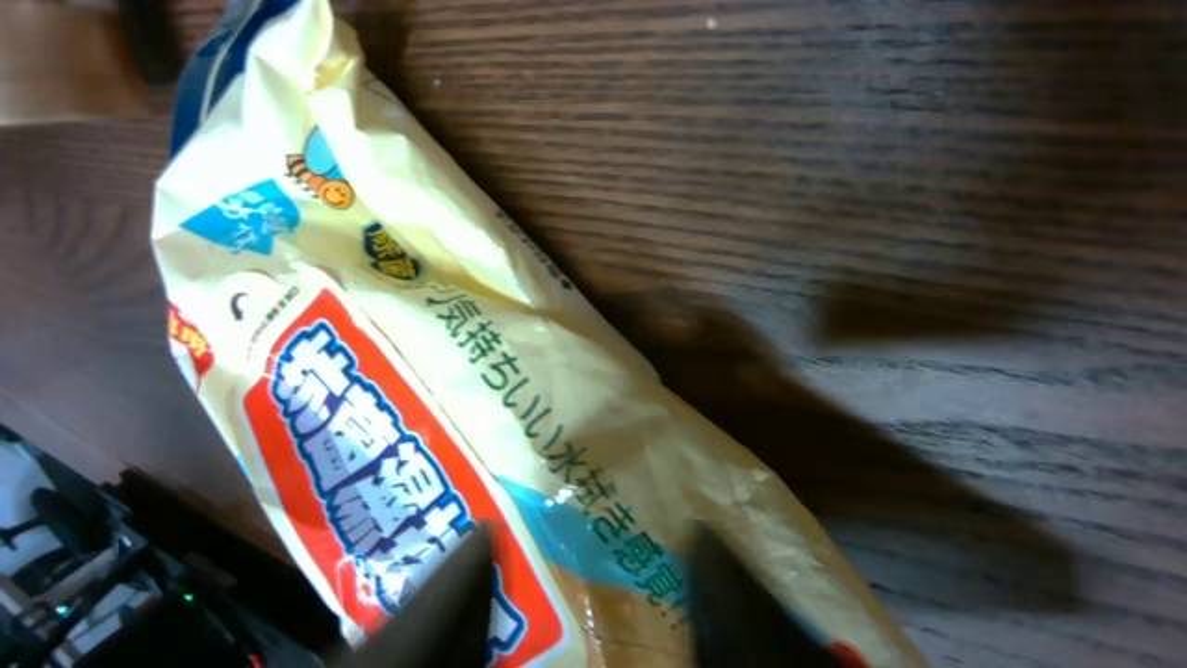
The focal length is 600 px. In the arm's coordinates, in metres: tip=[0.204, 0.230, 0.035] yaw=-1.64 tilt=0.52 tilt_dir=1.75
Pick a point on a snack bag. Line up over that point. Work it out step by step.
Snack bag: at (431, 399)
Where the gripper would land: (601, 530)
Error right in the picture ≈ -0.036 m
Error up in the picture ≈ 0.012 m
Picture right, in the arm's axes = (cos(yaw), sin(yaw)) = (cos(-1.64), sin(-1.64)) = (-0.069, -0.998)
Picture up, in the arm's axes = (-sin(yaw), cos(yaw)) = (0.998, -0.069)
Move = error right × picture right + error up × picture up = -0.036 × (-0.069, -0.998) + 0.012 × (0.998, -0.069) = (0.014, 0.035) m
Target = tip + move = (0.204, 0.230) + (0.014, 0.035) = (0.218, 0.265) m
Length of the move = √(0.014² + 0.035²) = 0.038 m
Lined up before the move (within 0.02 m)? 0.038 ≥ 0.02, so no
